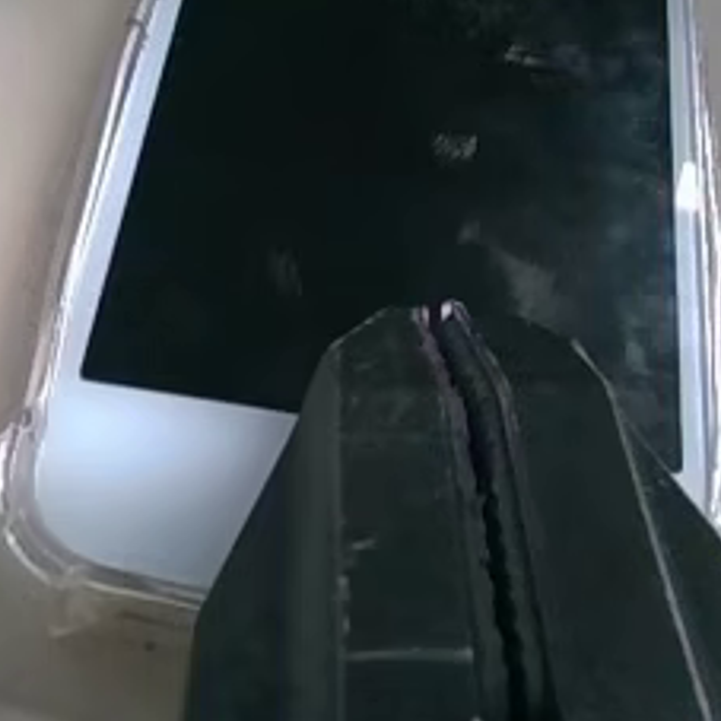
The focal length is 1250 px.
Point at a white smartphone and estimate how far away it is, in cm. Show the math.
Pixel: (408, 87)
Edges: (110, 120), (693, 214)
Span in the image = sqrt((693 - 110)**2 + (214 - 120)**2) = 591 px
Actual span ~ 5.6 cm
Depth = focal length * actual span / span in the image = 1250 * 5.6 / 591 = 11.8 cm
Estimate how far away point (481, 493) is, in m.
0.070
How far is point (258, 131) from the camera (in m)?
0.121
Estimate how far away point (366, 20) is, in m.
0.133
